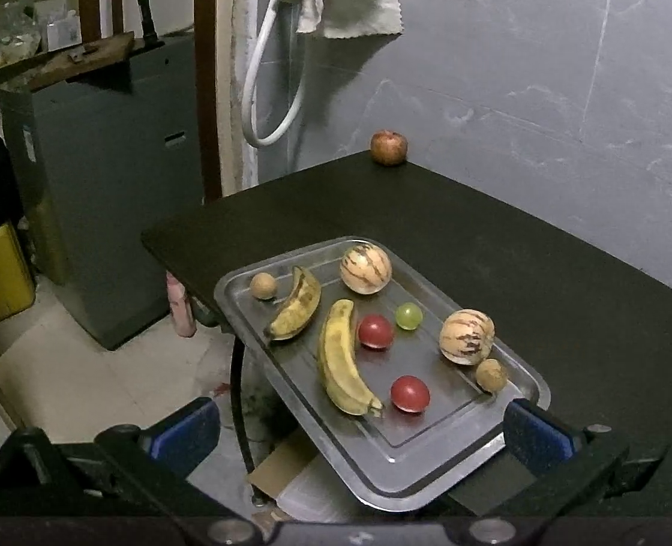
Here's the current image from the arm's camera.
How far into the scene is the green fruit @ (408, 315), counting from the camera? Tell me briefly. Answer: About 17.0 inches.
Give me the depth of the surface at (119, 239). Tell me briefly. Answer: 48.5 inches, roughly.
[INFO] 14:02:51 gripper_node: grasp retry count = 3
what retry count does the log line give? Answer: The grasp retry count is 3.
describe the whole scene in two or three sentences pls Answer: A metal tray on a dark table holds two bananas, two striped melon-like fruits, two red round fruits, a green one and two small brownish ones. A reddish apple-like fruit sits off the tray at the far corner of the table. Behind are a grey tiled wall, a white hose and a dark grey cabinet-like unit on a light floor.
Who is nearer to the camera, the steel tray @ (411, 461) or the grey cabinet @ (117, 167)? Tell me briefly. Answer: Should be the steel tray.
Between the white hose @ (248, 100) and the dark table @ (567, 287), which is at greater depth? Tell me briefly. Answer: The white hose is the farther one.
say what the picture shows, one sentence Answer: A gripper's view of a metal tray of assorted fruit sitting on a dark table by a grey wall.
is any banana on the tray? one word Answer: Yes
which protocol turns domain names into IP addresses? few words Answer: DNS, the Domain Name System
